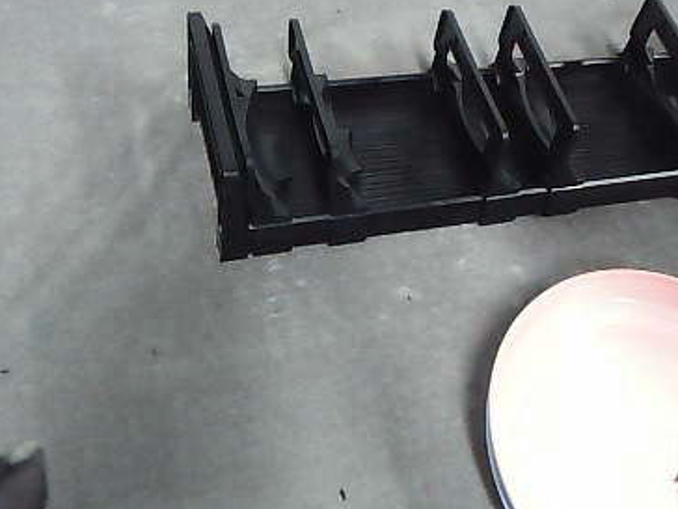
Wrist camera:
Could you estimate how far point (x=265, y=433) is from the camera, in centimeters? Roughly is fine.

43

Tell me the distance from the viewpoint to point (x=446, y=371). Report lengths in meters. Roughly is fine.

0.47

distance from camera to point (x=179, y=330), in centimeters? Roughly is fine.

46

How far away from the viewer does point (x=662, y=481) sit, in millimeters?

435

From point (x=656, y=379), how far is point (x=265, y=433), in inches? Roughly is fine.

9

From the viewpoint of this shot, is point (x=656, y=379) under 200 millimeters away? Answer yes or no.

No

